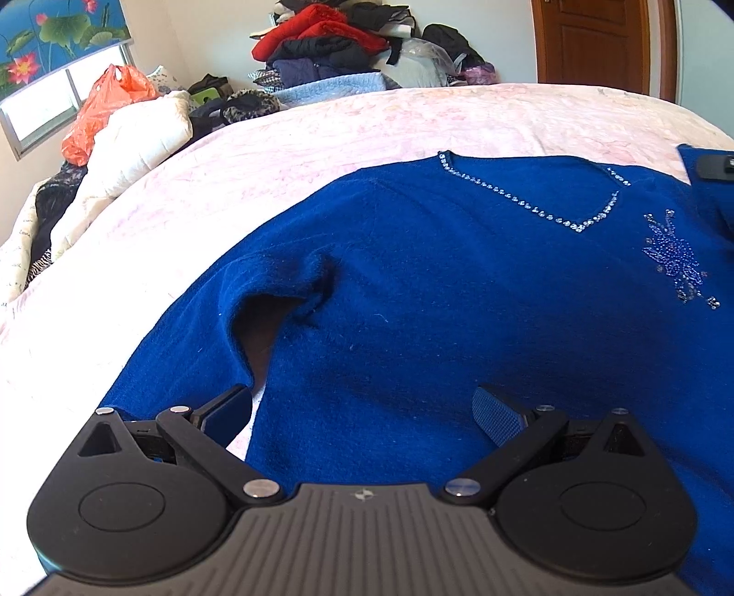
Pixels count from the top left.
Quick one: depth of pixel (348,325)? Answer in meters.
~0.201 m
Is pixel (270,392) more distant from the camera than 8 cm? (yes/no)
yes
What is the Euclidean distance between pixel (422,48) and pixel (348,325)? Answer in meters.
~1.882 m
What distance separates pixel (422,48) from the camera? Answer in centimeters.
~144.0 cm
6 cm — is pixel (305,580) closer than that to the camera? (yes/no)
yes
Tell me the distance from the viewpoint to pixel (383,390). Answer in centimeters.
~16.6 cm
